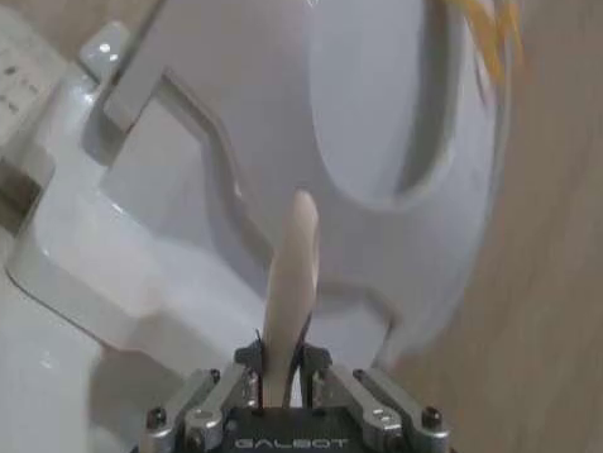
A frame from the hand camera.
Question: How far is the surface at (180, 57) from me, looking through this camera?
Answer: 298mm.

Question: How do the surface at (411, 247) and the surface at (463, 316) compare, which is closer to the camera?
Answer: The surface at (411, 247).

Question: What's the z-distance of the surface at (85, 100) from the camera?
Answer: 337mm.

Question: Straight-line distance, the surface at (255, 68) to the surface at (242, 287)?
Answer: 154mm.

